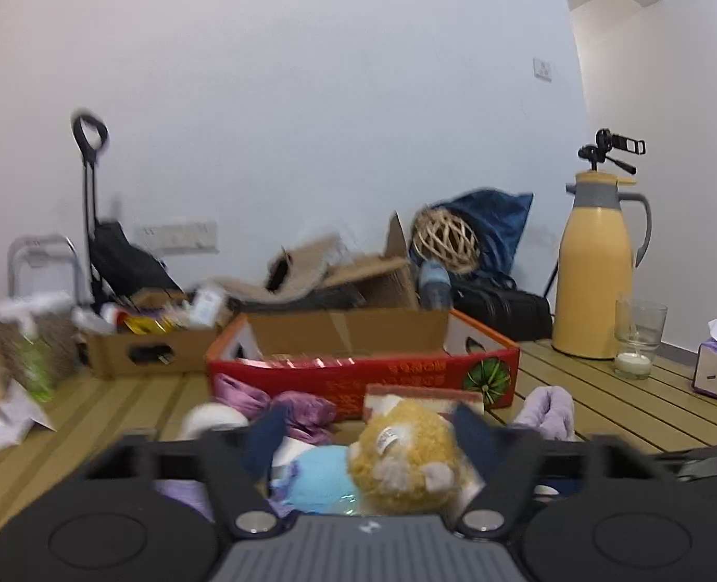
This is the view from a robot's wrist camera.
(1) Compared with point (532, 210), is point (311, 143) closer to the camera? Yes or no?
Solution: yes
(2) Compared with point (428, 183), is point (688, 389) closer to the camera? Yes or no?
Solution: yes
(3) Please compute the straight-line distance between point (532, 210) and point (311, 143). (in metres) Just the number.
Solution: 0.788
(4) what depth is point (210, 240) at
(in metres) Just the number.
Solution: 1.053
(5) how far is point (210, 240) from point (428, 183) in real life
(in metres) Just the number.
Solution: 0.677
